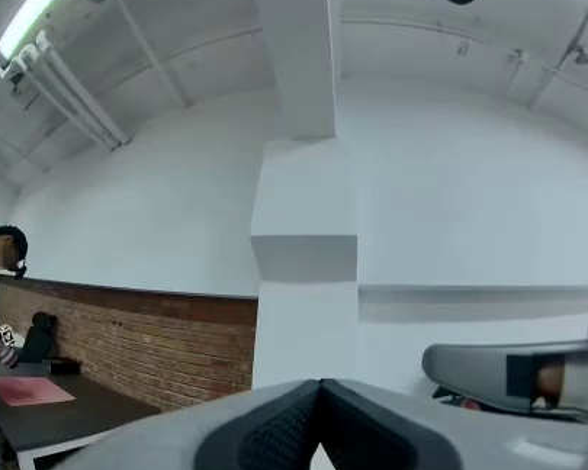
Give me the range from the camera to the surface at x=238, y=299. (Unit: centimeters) That's 110.5 cm.
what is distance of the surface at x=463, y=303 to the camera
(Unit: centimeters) Its depth is about 82.2 cm.
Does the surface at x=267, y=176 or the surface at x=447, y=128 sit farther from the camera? Farther: the surface at x=447, y=128
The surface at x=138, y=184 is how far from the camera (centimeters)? Maybe 151.5 cm.
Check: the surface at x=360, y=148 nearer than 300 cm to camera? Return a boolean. true
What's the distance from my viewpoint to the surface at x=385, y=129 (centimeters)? The surface at x=385, y=129 sits about 118.8 cm away.
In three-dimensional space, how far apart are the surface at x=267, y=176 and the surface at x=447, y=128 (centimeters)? Roughly 112.7 cm.
